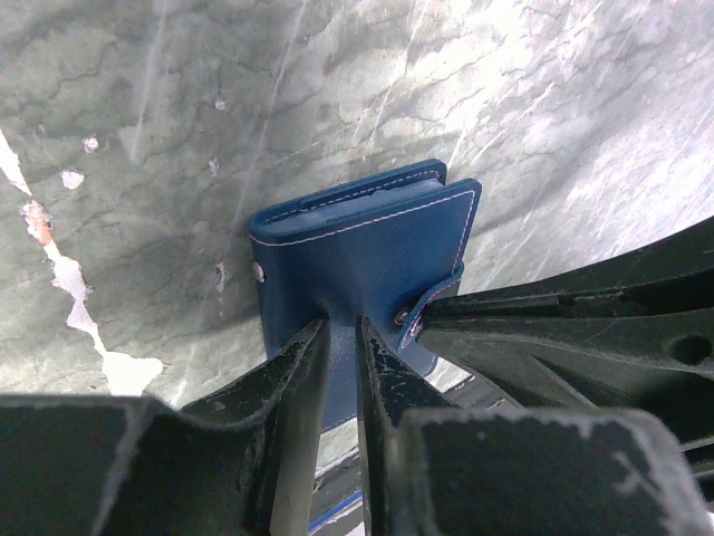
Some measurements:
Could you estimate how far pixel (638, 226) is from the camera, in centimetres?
about 33.3 centimetres
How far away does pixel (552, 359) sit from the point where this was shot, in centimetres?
about 14.1 centimetres
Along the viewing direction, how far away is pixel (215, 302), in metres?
about 0.134 metres
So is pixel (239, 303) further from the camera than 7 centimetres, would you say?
yes
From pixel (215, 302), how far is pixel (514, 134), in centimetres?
about 13.1 centimetres
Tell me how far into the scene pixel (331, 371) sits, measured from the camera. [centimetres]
about 16.3 centimetres
